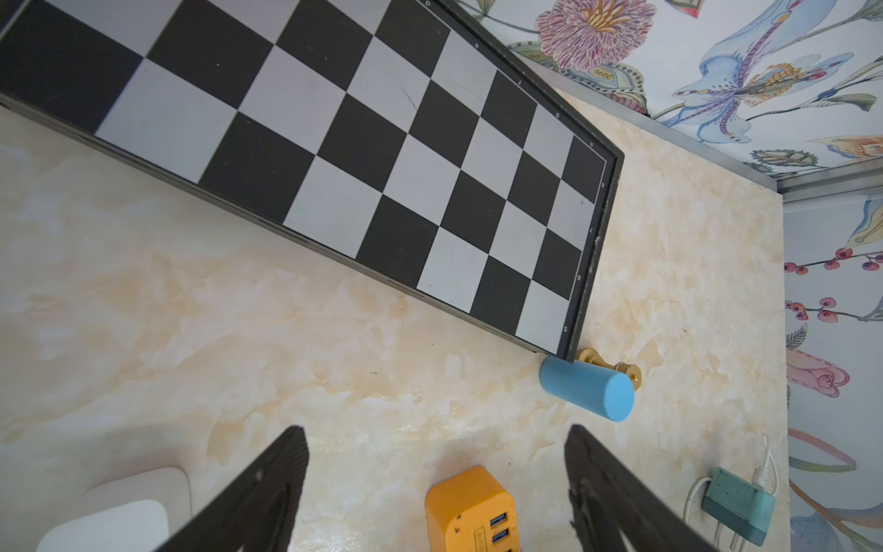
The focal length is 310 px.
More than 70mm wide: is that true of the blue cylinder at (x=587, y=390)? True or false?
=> False
